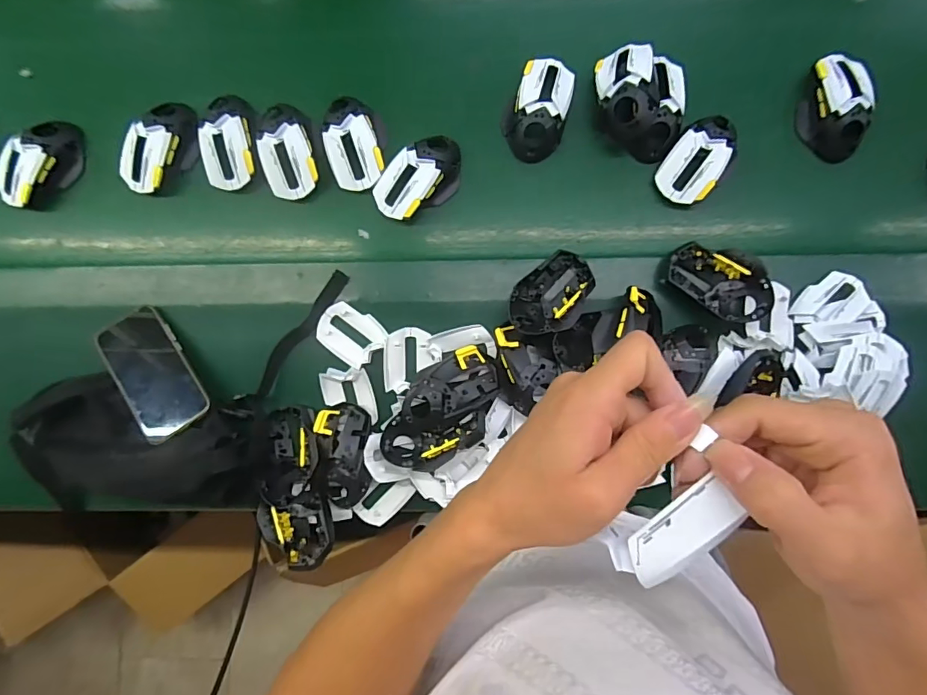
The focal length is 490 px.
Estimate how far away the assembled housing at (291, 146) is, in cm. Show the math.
Edge pixels: (276, 105), (295, 201)
Actual size across the view ≈ 11.7 cm
Size in pixels = √((295 − 276)² + (201 − 105)²) = 98 px
Depth = focal length × actual size / size in pixels = 490 × 11.7 / 98 = 58.5 cm
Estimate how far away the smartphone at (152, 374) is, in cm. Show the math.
Edge pixels: (122, 318), (184, 429)
Actual size across the view ≈ 14.9 cm
Size in pixels = √((184 − 122)² + (429 − 318)²) = 127 px
Depth = focal length × actual size / size in pixels = 490 × 14.9 / 127 = 57.5 cm
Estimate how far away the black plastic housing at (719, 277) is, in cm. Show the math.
Edge pixels: (666, 262), (773, 304)
Actual size across the view ≈ 13.2 cm
Size in pixels = √((773 − 666)² + (304 − 262)²) = 115 px
Depth = focal length × actual size / size in pixels = 490 × 13.2 / 115 = 56.2 cm
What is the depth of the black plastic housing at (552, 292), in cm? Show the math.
Edge pixels: (515, 327), (590, 268)
Actual size across the view ≈ 11.0 cm
Size in pixels = √((590 − 515)² + (327 − 268)²) = 95 px
Depth = focal length × actual size / size in pixels = 490 × 11.0 / 95 = 56.7 cm
